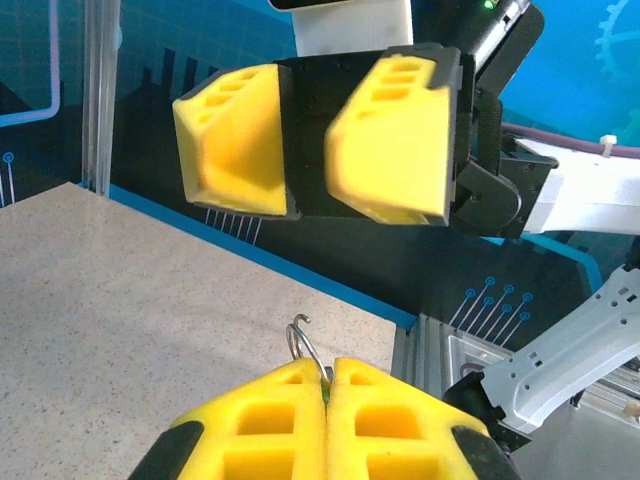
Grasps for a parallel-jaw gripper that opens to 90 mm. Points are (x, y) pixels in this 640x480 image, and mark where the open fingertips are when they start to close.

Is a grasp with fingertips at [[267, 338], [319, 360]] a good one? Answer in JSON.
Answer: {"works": true}

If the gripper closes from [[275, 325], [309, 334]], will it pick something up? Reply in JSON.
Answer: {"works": true}

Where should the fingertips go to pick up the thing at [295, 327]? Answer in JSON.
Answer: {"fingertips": [[275, 329], [308, 334]]}

